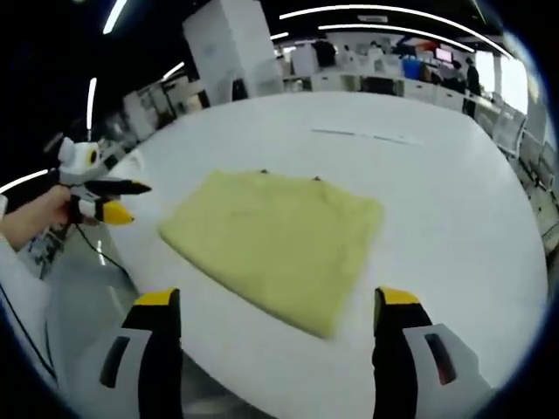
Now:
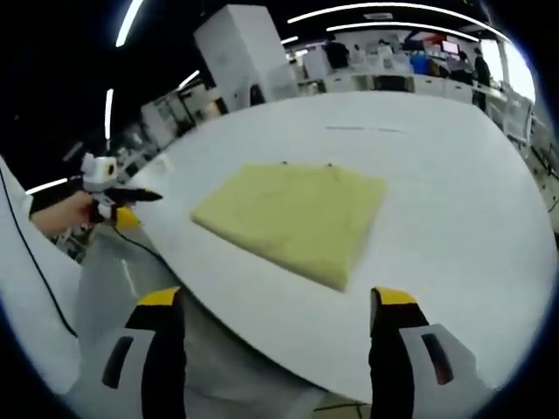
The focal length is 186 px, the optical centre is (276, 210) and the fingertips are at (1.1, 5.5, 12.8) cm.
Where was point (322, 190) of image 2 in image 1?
[307, 212]
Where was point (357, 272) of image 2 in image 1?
[349, 315]
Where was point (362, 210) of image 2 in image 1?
[354, 242]
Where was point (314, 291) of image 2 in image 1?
[298, 338]
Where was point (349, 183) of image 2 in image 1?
[339, 203]
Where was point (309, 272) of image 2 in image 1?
[291, 317]
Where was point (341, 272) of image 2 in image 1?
[329, 317]
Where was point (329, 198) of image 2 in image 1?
[316, 223]
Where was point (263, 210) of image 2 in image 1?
[237, 233]
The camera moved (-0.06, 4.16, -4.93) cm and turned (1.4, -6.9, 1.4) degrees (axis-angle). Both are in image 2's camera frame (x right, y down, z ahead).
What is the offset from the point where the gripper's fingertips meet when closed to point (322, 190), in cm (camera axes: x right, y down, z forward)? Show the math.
In image 1: (307, 212)
Lens distortion: small
Without the rotation = (307, 212) rotated by (-1.4, 6.9, -1.4) degrees = (331, 216)
Shift in y = 216 − 190 = 26 px
Pixels from centre = 216 − 210 = 6 px
Depth = (focal length × move down − pixels from centre × move ahead) ÷ shift = (186 × 4.16 − 6 × (-4.93)) ÷ 26 = (773.76 − (-29.58)) ÷ 26 = 803.34 ÷ 26 = 30.9 cm
Right of the camera ≈ 7.9 cm
Down from the camera ≈ -3.4 cm
From the fingertips = (right, down, depth) − fingertips = (7.9, -3.4, 30.9) − (1.1, 5.5, 12.8) = (6.8, -8.9, 18.1) cm
Between the fingers? no
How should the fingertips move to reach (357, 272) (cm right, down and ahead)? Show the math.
In image 1: (349, 315)
Lens distortion: too large to triangulate
Estimated depth ≈ 20.0 cm
Right of the camera ≈ 9.8 cm
Down from the camera ≈ 7.5 cm
From the fingertips = (right, down, depth) − fingertips = (9.8, 7.5, 20.0) − (1.1, 5.5, 12.8) = (8.7, 2.0, 7.2) cm
Between the fingers? no
